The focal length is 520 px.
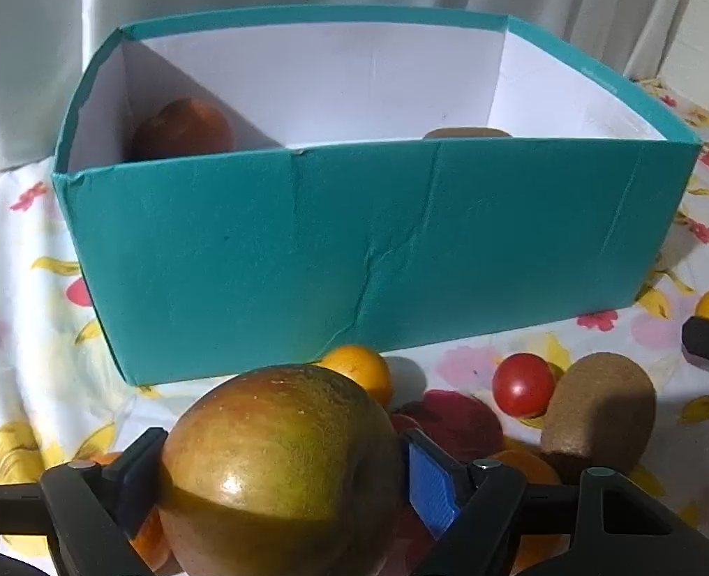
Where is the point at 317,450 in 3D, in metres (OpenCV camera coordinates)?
(-0.007, 0.034, 0.105)

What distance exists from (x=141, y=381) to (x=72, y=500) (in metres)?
0.147

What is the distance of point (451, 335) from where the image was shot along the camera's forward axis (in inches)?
9.81

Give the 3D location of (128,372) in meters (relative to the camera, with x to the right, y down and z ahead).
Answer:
(-0.098, 0.037, 0.209)

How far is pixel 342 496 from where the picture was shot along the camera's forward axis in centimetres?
10.4

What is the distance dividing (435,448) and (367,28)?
1.002ft

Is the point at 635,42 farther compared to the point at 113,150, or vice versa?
the point at 635,42

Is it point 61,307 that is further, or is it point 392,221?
point 61,307

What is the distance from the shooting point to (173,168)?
151mm

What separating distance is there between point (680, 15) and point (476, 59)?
1.575 ft

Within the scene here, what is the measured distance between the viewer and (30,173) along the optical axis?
342 millimetres

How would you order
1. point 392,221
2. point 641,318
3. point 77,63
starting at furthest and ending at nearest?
point 77,63 > point 641,318 > point 392,221

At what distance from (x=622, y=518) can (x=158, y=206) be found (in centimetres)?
15.4

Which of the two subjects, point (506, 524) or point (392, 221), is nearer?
point (506, 524)

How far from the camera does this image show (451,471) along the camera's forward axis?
0.358 ft

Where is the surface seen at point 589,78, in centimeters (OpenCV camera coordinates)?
(15.6, -13.5, 29.5)

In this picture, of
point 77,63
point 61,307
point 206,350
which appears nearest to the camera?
point 206,350

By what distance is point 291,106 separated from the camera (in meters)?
0.361

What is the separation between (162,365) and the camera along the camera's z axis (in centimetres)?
21.1

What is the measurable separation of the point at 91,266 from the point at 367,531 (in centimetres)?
12.9

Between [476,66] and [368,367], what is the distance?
281 millimetres

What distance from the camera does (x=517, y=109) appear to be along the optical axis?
0.376m

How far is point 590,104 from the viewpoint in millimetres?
299
